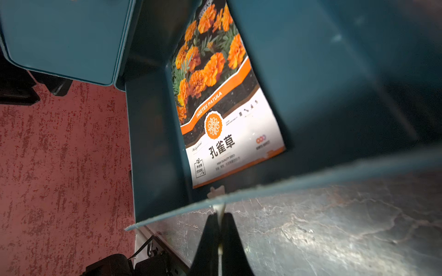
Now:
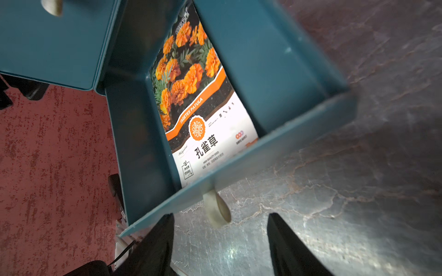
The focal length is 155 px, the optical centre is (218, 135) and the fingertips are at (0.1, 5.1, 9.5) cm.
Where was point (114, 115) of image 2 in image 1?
[130, 106]
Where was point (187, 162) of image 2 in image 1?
[200, 159]
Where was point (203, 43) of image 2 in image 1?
[228, 28]
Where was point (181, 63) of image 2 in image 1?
[201, 51]
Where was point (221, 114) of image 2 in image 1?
[241, 113]
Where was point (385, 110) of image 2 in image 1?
out of view
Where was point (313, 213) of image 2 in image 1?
[365, 233]
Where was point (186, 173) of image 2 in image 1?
[198, 172]
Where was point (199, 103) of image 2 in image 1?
[217, 97]
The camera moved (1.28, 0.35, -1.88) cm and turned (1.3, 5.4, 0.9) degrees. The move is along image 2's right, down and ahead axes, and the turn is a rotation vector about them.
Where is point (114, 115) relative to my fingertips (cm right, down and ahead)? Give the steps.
In image 1: (130, 106)
Lens distortion: small
Corrected for the turn = (130, 106) rotated by (-1.3, -5.4, -0.9) degrees = (109, 110)
Parallax in x = 109 - 114 = -5 px, too small to triangulate
Depth ≈ 18.5 cm
Right of the camera = (x - centre x) · depth / focal length = (114 - 218) · 18.5 / 155 = -12.4 cm
Down from the camera = (y - centre y) · depth / focal length = (115 - 135) · 18.5 / 155 = -2.4 cm
Offset = (right, down, depth) - fingertips = (-12.4, -2.4, 18.5) - (0.1, 5.1, 9.5) = (-12.5, -7.5, 9.0) cm
Between the fingers? no
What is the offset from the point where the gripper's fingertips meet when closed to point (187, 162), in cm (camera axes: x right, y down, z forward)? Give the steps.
In image 1: (200, 159)
Lens distortion: small
Corrected for the turn = (200, 159) rotated by (-1.3, -5.4, -0.9) degrees = (185, 163)
Parallax in x = 185 - 187 = -2 px, too small to triangulate
Depth ≈ 17.6 cm
Right of the camera ≈ -3.5 cm
Down from the camera ≈ 2.8 cm
Offset = (right, down, depth) - fingertips = (-3.5, 2.8, 17.6) - (0.1, 5.1, 9.5) = (-3.6, -2.3, 8.1) cm
Between the fingers? no
